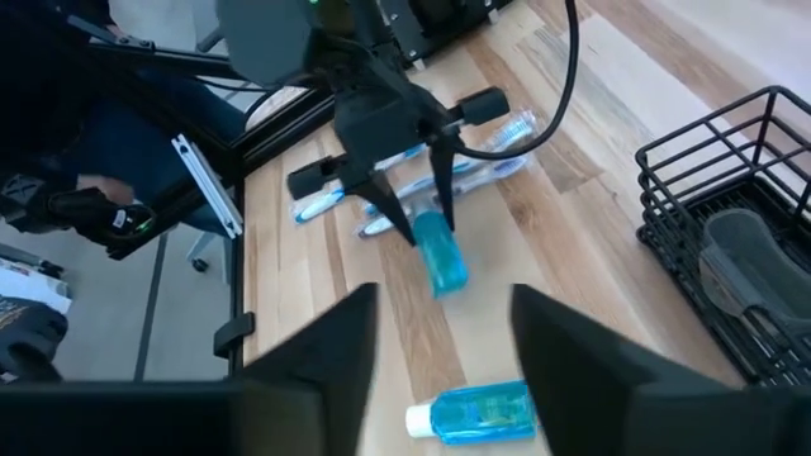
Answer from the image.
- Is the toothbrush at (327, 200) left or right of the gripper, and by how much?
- Left by 10.4 cm.
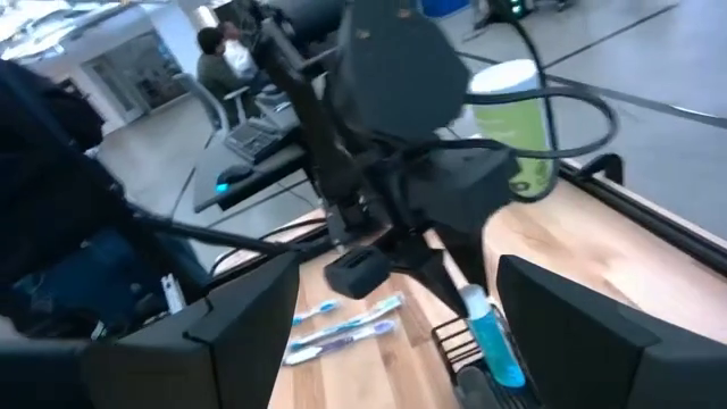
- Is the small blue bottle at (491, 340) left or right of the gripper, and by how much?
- Right by 9.3 cm.
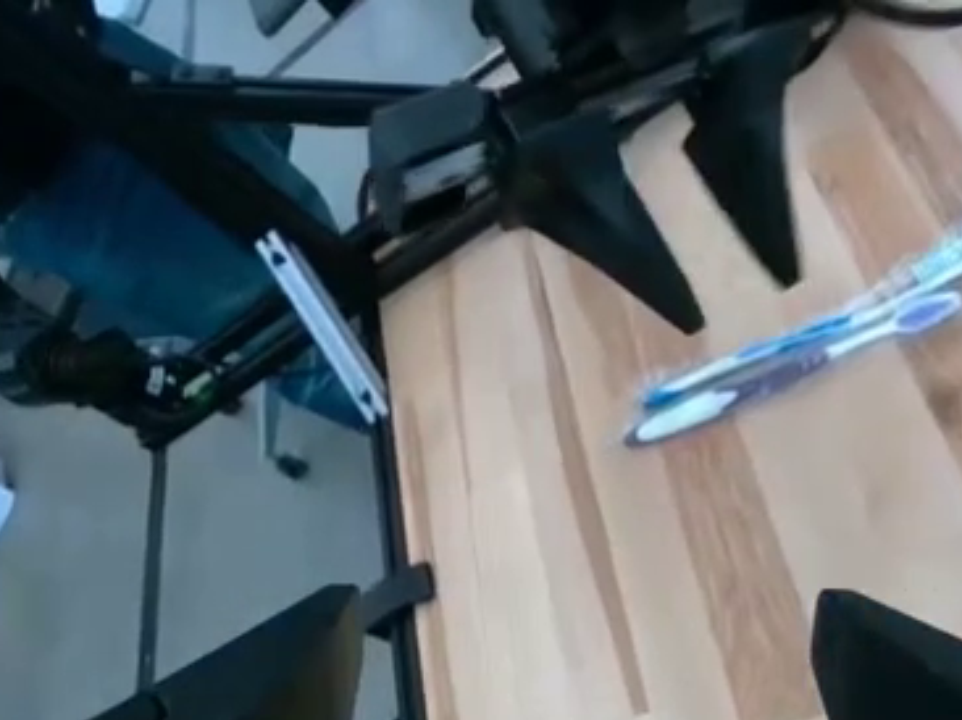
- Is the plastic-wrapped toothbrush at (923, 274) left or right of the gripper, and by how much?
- Right by 19.4 cm.
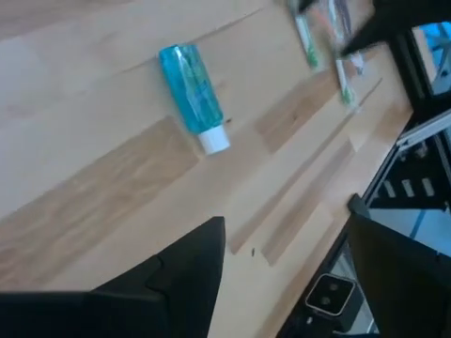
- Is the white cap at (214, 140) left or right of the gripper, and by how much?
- Left by 5.1 cm.
